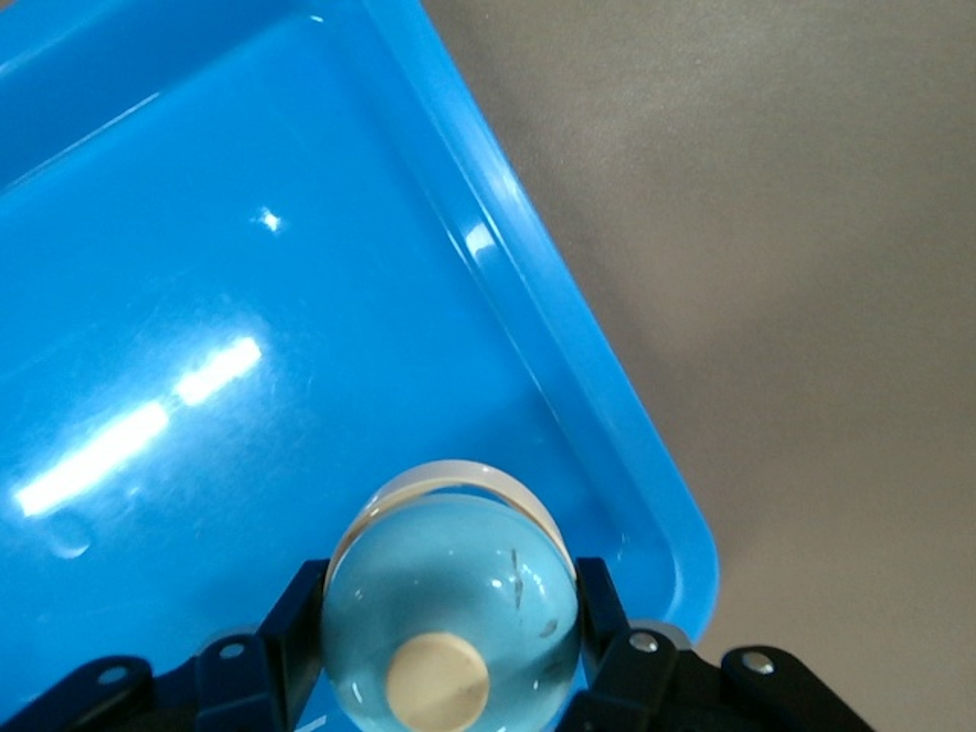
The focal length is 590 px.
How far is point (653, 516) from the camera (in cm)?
18.6
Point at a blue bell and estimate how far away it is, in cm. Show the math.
Location: (453, 612)
Edges: (324, 596), (577, 596)
Size in pixels = 577 − 324 = 253 px
Actual size ≈ 5.5 cm
Depth = focal length × actual size ÷ size in pixels = 590 × 5.5 ÷ 253 = 12.8 cm
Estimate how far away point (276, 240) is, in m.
0.199
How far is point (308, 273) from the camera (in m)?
0.200
